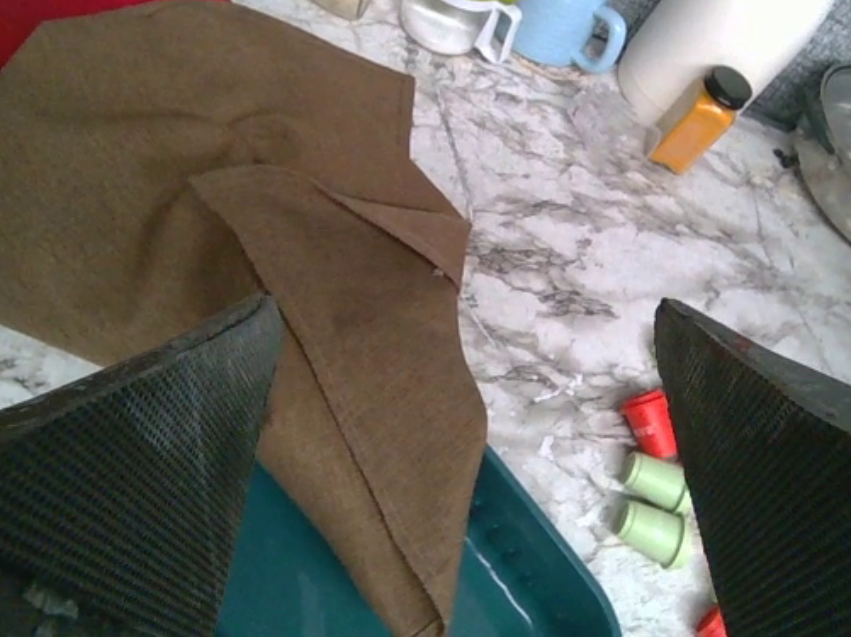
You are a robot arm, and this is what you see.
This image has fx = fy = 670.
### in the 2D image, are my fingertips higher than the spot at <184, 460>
yes

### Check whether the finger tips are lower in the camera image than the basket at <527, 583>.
no

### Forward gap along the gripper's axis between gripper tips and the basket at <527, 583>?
around 0.006 m

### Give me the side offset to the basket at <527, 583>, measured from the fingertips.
0.038 m to the right

